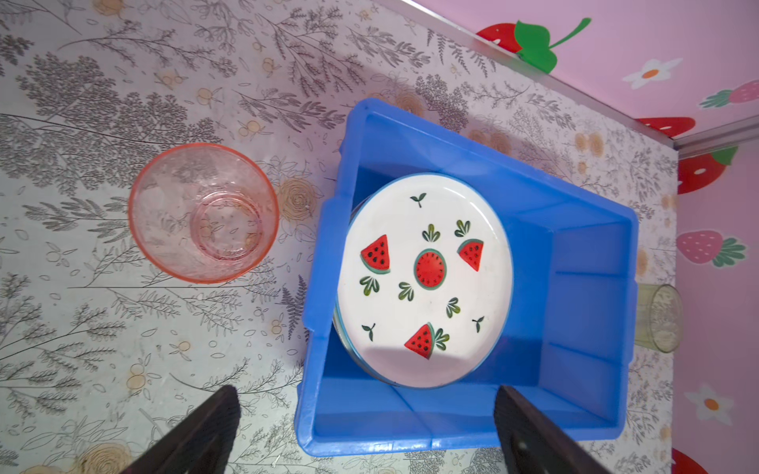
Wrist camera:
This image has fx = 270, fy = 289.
If you swept your gaze across the photo from one side edge to the other, which edge, right or left, should you start from to reach the blue plastic bin seen at (562, 352) as early as possible? right
Pulling the blue plastic bin seen at (562, 352) to centre it in the picture: is the trailing edge its right or left side? right
